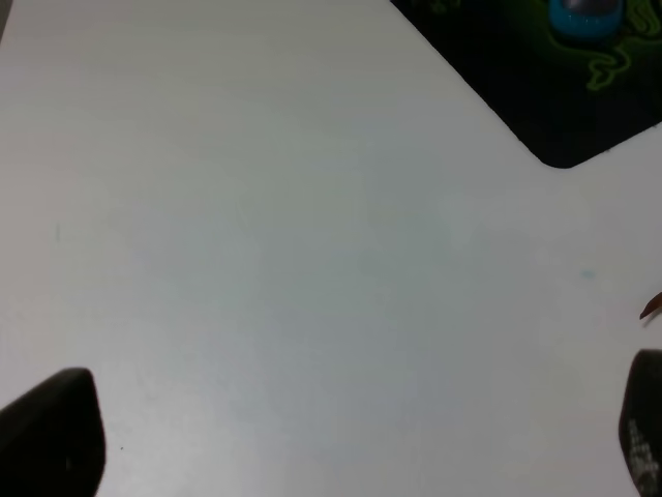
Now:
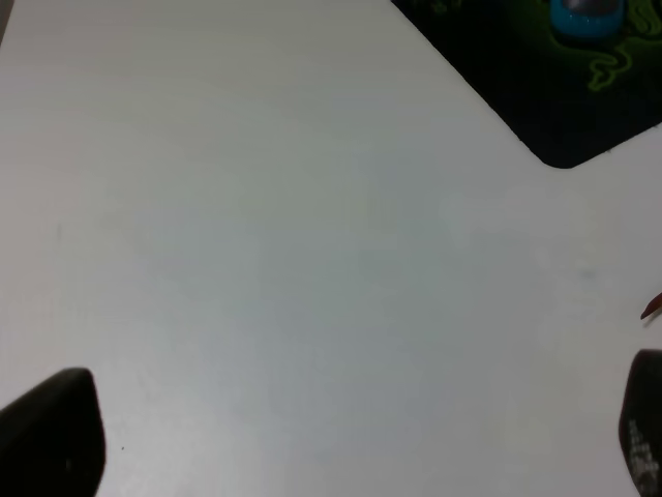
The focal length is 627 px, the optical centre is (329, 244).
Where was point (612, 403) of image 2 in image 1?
[611, 403]
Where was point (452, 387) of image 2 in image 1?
[452, 387]
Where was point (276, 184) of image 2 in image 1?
[276, 184]
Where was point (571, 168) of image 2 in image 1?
[569, 168]
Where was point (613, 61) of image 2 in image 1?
[612, 61]
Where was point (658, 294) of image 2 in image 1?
[657, 294]
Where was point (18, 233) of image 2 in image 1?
[16, 233]
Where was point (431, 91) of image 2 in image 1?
[431, 91]
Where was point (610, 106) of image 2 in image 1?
[609, 106]
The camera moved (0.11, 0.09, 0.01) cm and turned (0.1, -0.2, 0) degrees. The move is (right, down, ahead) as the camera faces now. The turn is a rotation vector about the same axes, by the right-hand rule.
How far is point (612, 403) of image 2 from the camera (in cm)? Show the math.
In image 1: (611, 403)
Lens distortion: small
With the camera's turn undone = (611, 403) rotated by (-0.1, 0.2, 0) degrees = (614, 404)
Shift in x = 614 - 612 = 2 px, too small to triangulate
Depth by eye: about 35.3 cm
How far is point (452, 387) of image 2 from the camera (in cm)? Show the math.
In image 1: (452, 387)
Lens distortion: small
With the camera's turn undone = (452, 387) rotated by (-0.1, 0.2, 0) degrees = (454, 388)
Shift in x = 454 - 452 = 2 px, too small to triangulate
Depth by eye: about 36.2 cm
